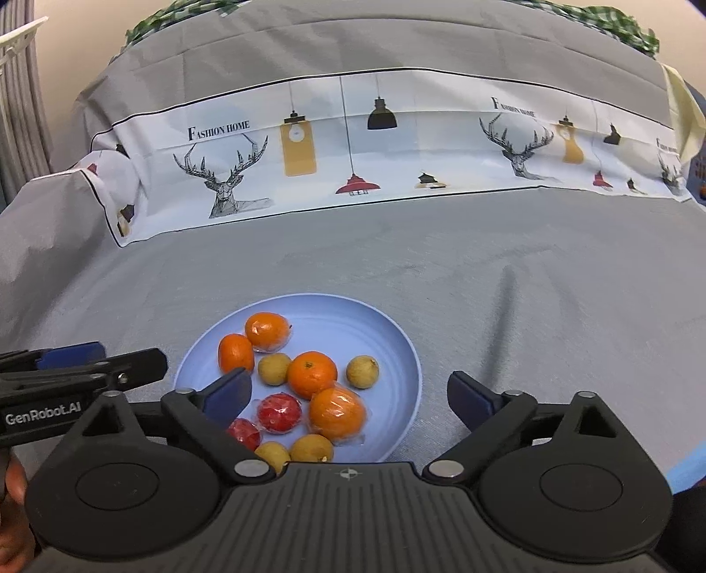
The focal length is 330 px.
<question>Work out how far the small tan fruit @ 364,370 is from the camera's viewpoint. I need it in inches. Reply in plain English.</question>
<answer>10 in, roughly.</answer>
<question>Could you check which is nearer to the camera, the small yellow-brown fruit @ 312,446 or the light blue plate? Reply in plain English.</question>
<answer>That's the small yellow-brown fruit.</answer>
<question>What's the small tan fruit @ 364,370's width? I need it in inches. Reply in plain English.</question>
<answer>Approximately 1 in.</answer>
